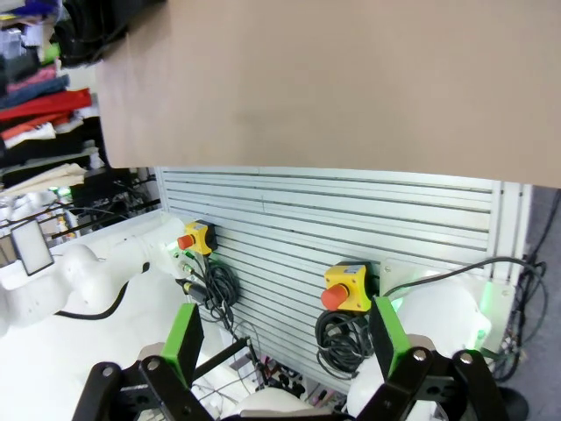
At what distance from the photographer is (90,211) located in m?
3.03

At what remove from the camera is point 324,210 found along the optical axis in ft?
2.00

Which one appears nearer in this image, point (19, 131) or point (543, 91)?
point (543, 91)

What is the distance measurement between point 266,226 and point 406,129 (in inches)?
18.45

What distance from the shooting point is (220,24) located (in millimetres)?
445

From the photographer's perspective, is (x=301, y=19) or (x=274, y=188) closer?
(x=301, y=19)

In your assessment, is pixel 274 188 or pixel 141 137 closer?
pixel 274 188

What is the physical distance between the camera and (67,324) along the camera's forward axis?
1390 millimetres

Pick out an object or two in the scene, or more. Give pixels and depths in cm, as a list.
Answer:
- slatted panel (351, 229): 57.9 cm

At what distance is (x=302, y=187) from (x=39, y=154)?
5.765 ft

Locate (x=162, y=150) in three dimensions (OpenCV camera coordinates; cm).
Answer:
(-27.1, -15.2, 68.5)

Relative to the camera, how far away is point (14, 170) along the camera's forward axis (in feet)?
4.59

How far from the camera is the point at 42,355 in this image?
123.2cm

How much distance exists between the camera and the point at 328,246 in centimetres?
63.1

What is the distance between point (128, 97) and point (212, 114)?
0.38 metres

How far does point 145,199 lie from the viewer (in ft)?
9.88

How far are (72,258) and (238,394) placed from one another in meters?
0.64

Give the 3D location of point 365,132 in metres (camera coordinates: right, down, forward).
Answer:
(0.099, -0.099, 0.354)
